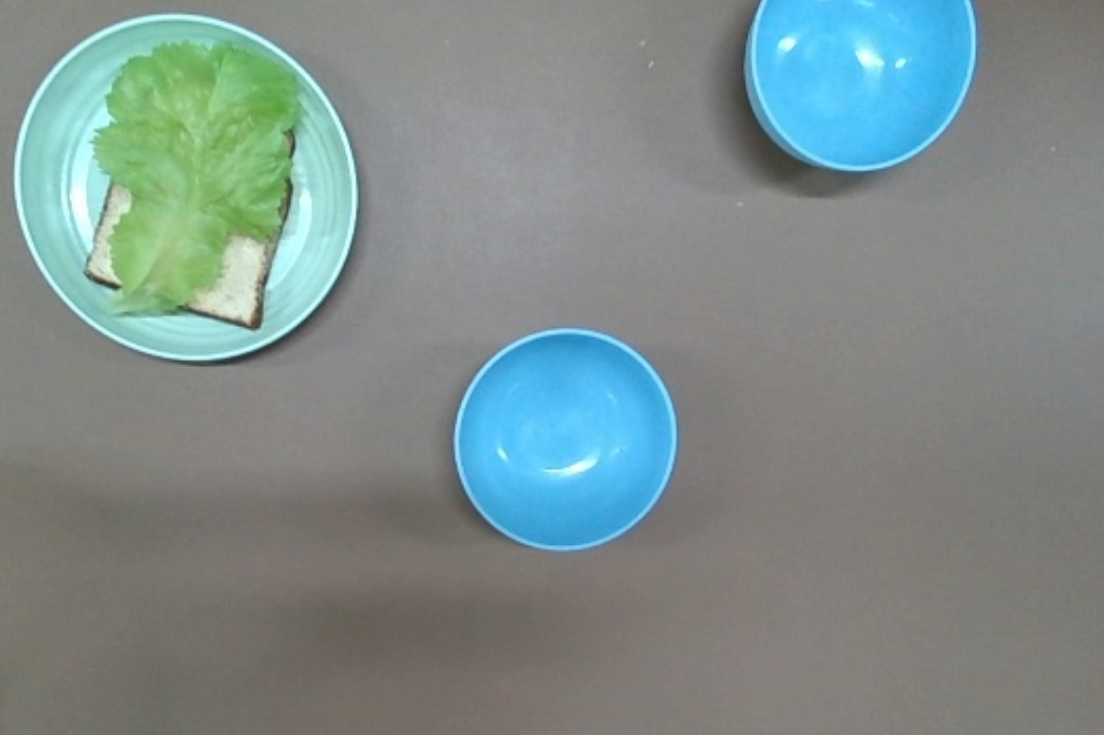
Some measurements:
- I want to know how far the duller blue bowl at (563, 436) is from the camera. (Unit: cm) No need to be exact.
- Somewhere near 53cm.
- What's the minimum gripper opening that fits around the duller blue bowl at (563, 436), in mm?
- About 136mm, judging by the image.
